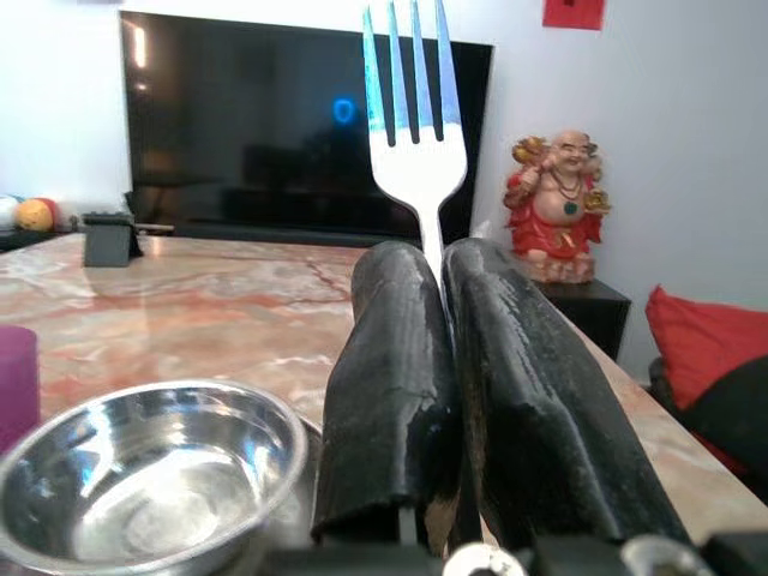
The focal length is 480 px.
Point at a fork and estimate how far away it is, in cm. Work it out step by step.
Pixel: (420, 174)
Opposite edges: (371, 152), (463, 142)
Size in the image = √((463 - 371)² + (152 - 142)²) = 93 px
True size ≈ 2.3 cm
Depth = focal length · true size / size in the image = 480 · 2.3 / 93 = 11.9 cm
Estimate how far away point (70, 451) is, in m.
0.270
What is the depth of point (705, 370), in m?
0.852
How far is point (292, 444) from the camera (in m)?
0.271
